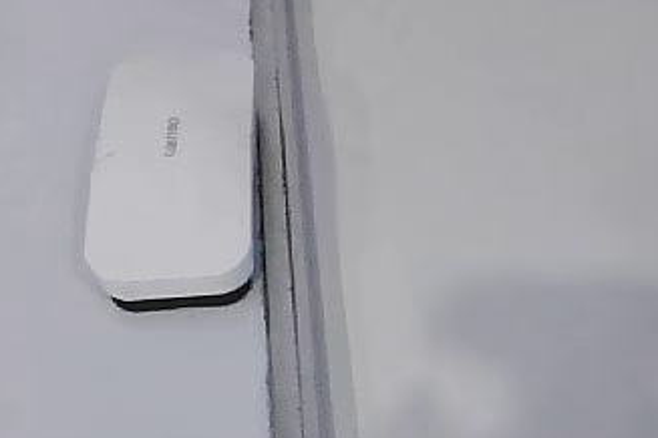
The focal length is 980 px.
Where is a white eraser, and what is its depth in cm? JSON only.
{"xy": [168, 215], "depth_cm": 37.2}
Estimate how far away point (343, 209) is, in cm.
42.9
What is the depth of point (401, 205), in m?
0.430
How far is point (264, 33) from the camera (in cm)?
49.7
